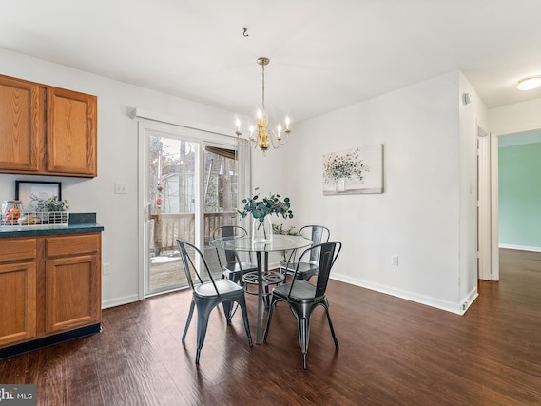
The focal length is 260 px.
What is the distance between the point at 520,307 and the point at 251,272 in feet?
9.99

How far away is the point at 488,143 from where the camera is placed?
397 centimetres

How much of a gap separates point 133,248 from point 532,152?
27.4 feet

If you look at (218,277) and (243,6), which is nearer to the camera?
(243,6)

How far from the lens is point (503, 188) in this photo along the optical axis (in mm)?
6406

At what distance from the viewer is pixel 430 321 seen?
102 inches

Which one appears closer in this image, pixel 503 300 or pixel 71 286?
pixel 71 286

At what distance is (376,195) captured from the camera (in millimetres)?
3567

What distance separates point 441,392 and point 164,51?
11.3ft

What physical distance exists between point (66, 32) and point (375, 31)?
2.60 meters

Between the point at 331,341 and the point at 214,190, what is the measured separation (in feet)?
8.68

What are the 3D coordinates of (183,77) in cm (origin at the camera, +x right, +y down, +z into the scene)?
(-100, -144, 301)

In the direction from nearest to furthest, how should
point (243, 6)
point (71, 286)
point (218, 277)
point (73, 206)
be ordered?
point (243, 6), point (71, 286), point (73, 206), point (218, 277)

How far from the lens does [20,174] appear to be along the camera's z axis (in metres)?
2.45

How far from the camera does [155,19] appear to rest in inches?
81.3

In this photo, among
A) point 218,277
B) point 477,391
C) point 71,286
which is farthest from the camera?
point 218,277

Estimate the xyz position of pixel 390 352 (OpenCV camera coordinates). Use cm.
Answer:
(96, 119, 207)

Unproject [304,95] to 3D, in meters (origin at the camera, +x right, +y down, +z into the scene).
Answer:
(0.47, -1.46, 3.54)

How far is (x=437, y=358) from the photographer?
197cm

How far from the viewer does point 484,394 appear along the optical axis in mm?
1599

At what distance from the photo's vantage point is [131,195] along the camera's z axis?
10.5ft

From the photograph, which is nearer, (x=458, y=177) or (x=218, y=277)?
(x=458, y=177)

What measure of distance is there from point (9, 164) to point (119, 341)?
1784mm
